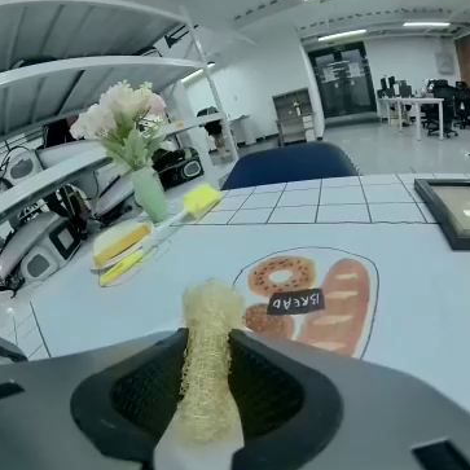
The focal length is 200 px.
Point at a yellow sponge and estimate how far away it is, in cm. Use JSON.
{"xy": [122, 236], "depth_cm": 33.8}
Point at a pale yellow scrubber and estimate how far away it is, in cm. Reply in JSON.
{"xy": [214, 307], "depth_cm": 10.5}
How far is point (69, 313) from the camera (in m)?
0.250
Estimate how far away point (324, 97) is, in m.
3.588
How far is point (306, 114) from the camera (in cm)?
367.7
